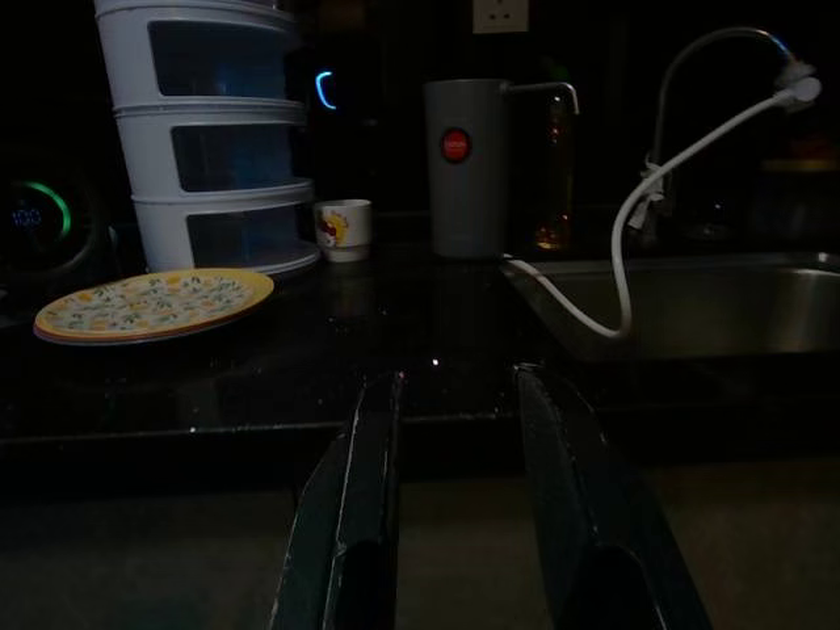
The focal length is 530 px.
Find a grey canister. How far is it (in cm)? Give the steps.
Pixel: (465, 108)
Edge pixels: (428, 169), (507, 168)
Apparent span = √((507 - 428)² + (169 - 168)²) = 79 px
Actual span ≈ 10.8 cm
Distance = focal length · actual span / apparent span = 530 · 10.8 / 79 = 72.5 cm
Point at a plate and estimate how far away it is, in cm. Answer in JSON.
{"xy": [164, 305], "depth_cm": 53.9}
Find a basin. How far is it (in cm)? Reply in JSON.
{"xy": [777, 302], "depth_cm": 79.1}
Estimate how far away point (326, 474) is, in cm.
7.6
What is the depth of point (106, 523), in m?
0.376
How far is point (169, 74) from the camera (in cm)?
60.3
